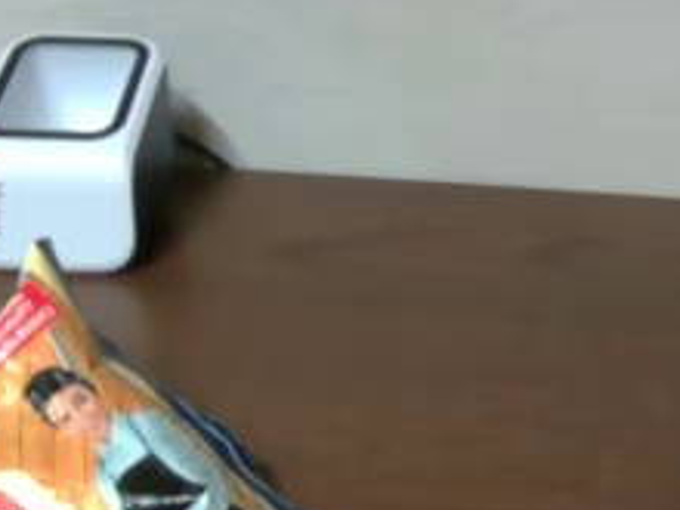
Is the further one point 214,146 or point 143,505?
point 214,146

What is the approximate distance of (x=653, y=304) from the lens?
46.7 cm

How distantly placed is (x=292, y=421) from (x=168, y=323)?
0.10 m

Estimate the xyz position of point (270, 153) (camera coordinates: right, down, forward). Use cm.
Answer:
(-3.9, -6.0, 62.2)

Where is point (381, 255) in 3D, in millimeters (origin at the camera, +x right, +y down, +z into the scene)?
(23, 1, 523)

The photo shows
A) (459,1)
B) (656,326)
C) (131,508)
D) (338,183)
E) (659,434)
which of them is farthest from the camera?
(338,183)

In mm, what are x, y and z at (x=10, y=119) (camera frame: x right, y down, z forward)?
(-155, -64, 518)

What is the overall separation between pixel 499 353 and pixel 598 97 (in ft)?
0.66

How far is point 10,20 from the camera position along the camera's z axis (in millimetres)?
620

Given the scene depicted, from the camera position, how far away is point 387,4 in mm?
568

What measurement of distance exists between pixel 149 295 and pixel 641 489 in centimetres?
25.4

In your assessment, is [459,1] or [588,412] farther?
[459,1]

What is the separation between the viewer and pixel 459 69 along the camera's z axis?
574 millimetres

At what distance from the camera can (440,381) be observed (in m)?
0.42

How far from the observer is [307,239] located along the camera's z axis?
1.773 feet

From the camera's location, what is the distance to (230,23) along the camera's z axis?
592 mm

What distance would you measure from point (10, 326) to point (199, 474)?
6.9cm

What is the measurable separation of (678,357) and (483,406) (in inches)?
3.73

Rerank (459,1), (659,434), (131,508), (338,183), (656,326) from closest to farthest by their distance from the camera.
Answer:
(131,508) < (659,434) < (656,326) < (459,1) < (338,183)

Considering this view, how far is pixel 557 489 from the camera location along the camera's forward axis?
0.35 m

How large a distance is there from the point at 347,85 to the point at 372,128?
0.03 meters

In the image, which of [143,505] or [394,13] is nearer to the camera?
[143,505]

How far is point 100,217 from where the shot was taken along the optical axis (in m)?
0.50
